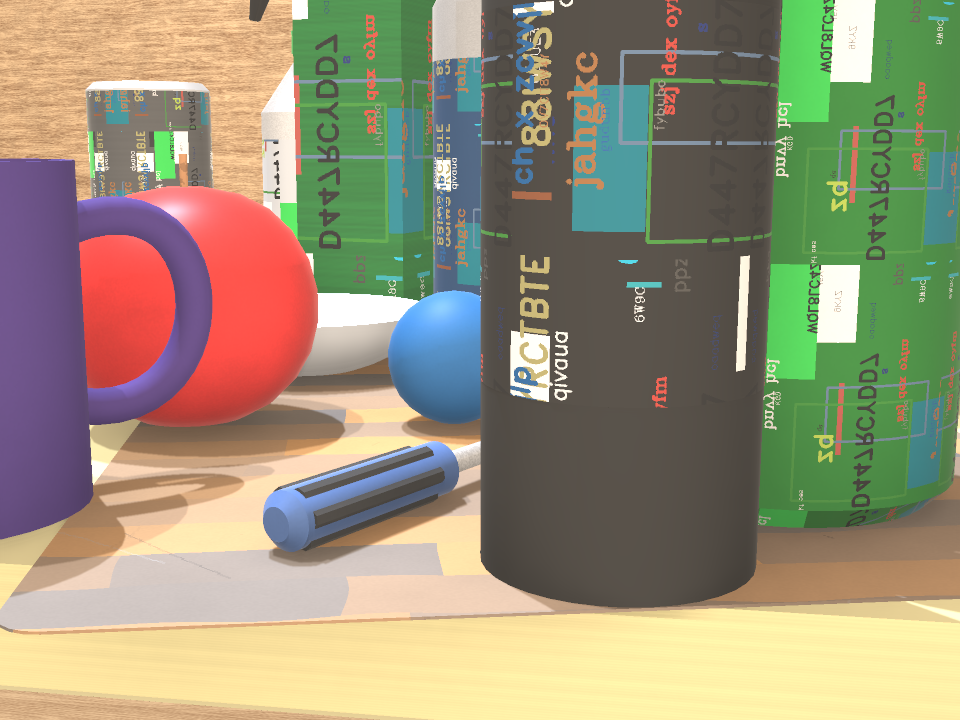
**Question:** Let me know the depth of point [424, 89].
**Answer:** 0.602 meters

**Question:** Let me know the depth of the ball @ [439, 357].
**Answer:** 0.369 meters

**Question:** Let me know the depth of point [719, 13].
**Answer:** 0.220 meters

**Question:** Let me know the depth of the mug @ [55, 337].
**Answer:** 0.284 meters

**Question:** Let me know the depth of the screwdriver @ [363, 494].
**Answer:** 0.277 meters

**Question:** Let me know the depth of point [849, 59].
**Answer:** 0.261 meters

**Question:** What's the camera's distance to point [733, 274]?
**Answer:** 0.231 meters

